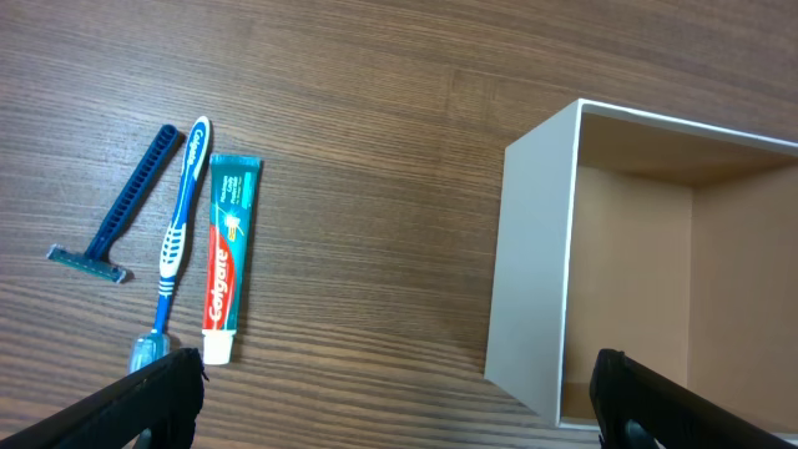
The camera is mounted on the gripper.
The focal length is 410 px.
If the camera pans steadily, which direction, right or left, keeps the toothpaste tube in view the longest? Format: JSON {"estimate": "left"}
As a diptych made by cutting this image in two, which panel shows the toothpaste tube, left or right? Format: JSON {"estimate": "left"}
